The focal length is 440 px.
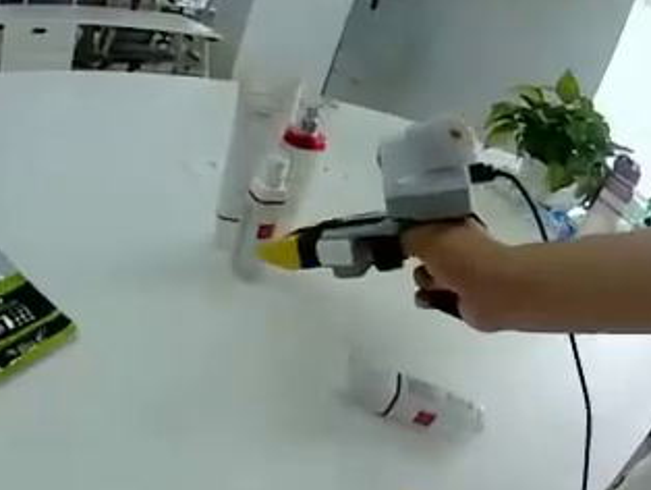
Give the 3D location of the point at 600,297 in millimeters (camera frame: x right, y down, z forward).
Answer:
(184, 28, 249)

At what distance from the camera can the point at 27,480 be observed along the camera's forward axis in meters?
0.18

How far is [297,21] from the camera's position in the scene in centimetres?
263.3

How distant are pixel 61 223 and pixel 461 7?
125.47 inches

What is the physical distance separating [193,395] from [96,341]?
0.277 ft

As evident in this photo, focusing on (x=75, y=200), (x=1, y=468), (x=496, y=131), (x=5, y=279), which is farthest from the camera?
(x=496, y=131)

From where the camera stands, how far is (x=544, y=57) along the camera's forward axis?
234.5cm

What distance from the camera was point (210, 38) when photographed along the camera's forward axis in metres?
2.24

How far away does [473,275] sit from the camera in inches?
11.49

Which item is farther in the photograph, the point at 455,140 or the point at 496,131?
the point at 496,131

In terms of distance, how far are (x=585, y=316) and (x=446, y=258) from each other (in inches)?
4.23

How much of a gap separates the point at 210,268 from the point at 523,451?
1.100 ft

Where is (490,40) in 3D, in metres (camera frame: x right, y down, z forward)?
(1.137, -1.418, 2.622)

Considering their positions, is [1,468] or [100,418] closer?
[1,468]

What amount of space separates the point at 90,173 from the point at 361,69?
3.40 meters

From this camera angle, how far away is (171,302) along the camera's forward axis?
1.131 feet

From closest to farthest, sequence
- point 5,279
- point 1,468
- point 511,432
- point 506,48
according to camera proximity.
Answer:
point 1,468 < point 5,279 < point 511,432 < point 506,48

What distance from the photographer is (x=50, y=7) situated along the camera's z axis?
2243 millimetres

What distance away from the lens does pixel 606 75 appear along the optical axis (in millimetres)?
2068

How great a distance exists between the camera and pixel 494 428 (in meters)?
0.34

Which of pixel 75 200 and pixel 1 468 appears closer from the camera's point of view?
pixel 1 468

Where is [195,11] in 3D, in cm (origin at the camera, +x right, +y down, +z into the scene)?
(-143.7, -280.9, 449.7)

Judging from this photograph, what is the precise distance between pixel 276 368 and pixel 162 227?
0.20 metres
